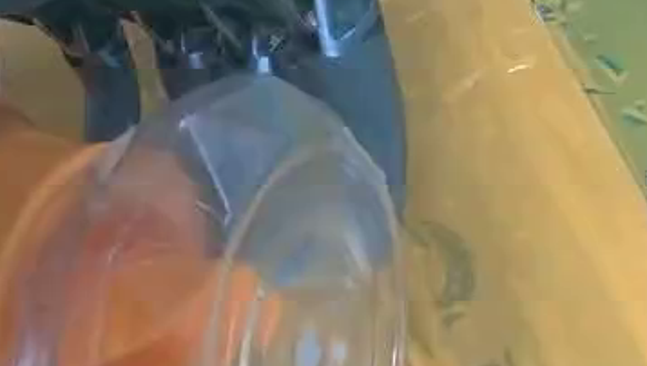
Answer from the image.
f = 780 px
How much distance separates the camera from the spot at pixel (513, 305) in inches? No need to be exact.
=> 6 inches.
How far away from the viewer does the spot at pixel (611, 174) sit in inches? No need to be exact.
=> 6 inches.
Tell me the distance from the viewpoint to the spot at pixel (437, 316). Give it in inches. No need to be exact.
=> 6 inches.
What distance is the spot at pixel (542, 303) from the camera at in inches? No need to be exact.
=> 6 inches.
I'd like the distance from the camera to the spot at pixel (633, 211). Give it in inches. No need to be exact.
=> 6 inches.
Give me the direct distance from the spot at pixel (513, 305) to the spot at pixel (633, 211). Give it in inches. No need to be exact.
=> 1 inch.
